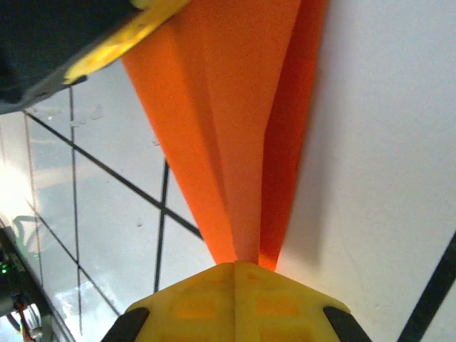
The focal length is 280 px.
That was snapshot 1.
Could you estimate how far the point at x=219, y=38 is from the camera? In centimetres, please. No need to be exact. 8 cm
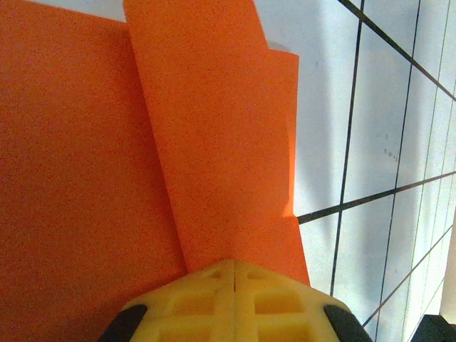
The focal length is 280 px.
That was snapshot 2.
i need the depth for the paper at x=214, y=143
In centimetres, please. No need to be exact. 8 cm
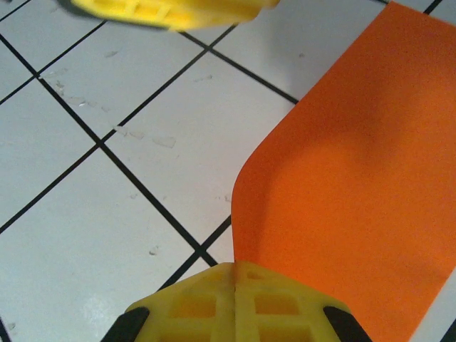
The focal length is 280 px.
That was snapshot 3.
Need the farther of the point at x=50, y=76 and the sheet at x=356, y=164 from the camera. the point at x=50, y=76
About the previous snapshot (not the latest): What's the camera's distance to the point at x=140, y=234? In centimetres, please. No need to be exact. 7 cm
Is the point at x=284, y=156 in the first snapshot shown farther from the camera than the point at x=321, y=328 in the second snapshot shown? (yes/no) yes
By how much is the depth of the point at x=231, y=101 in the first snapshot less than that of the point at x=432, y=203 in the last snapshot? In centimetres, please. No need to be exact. 4 cm
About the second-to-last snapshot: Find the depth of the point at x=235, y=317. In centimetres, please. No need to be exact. 6 cm
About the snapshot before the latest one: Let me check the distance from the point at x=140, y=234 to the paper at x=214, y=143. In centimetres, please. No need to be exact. 3 cm
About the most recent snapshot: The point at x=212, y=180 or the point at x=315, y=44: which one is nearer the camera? the point at x=212, y=180
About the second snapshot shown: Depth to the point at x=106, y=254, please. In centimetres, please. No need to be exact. 7 cm
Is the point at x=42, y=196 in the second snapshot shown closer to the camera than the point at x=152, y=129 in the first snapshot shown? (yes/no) yes
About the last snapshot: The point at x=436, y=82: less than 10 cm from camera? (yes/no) no
